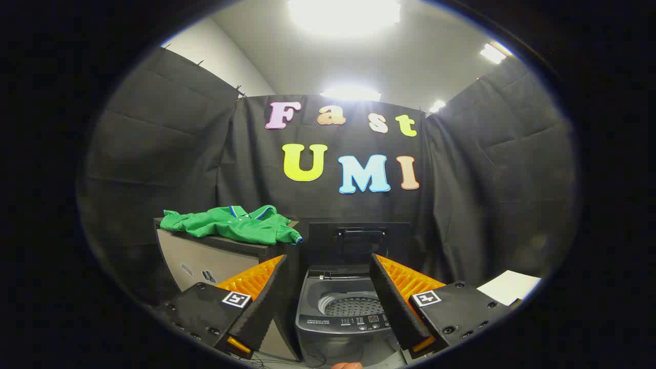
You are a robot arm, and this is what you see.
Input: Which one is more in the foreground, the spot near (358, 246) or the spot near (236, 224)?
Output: the spot near (236, 224)
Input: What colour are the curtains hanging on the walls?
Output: The curtains are black.
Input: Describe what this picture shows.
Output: A wide-angle view past two gripper fingers shows an open top-loading washing machine, a green garment lying on a box-like surface to the left, and colourful letters on a dark backdrop.
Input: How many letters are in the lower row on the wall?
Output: There are three letters in the lower row.
